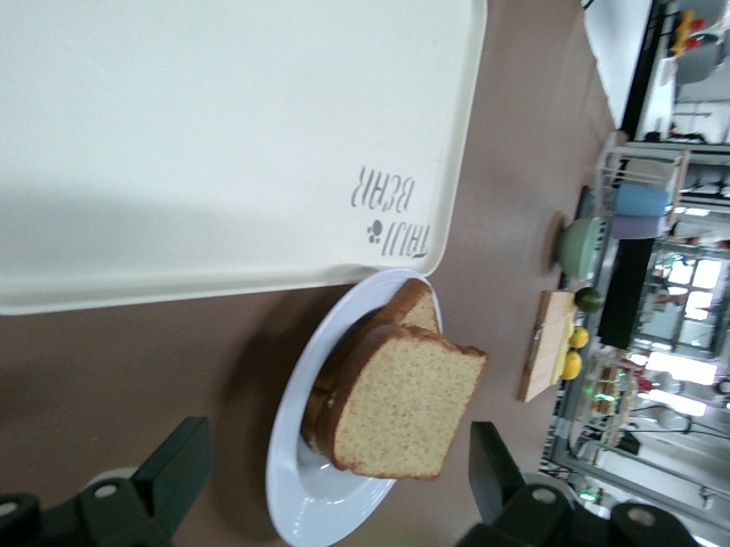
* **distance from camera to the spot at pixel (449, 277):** 0.491 metres.
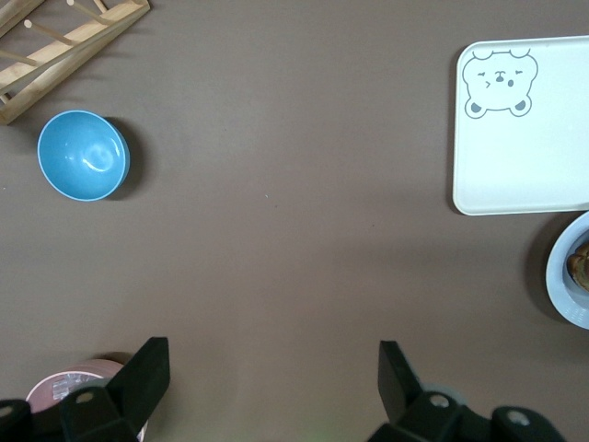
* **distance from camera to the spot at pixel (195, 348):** 0.646 metres.
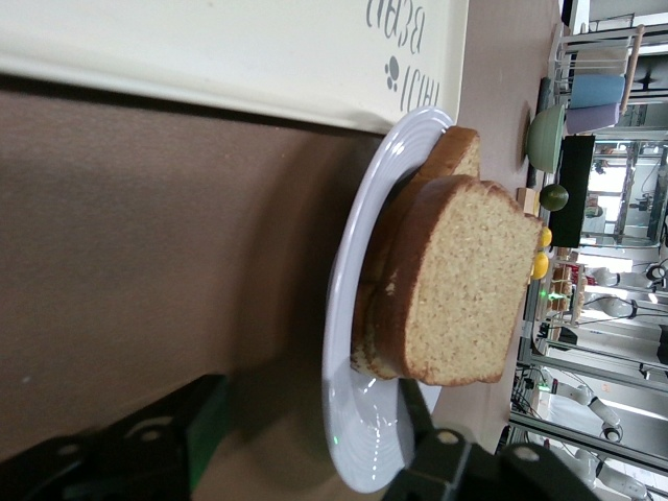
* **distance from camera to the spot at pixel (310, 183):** 0.184 metres.
